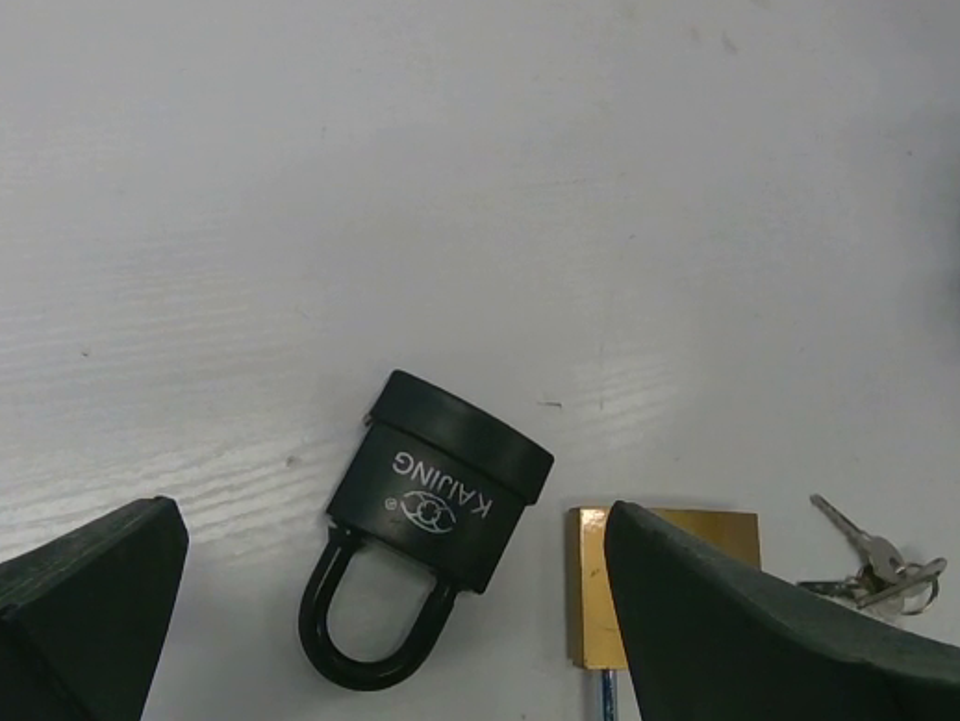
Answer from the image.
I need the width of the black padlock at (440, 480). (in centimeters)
5.1 centimeters
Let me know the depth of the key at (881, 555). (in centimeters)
26.5 centimeters
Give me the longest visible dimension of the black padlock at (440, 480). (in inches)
3.5 inches
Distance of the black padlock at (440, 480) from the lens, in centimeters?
21.0 centimeters
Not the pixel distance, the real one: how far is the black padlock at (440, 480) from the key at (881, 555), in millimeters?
177 millimeters
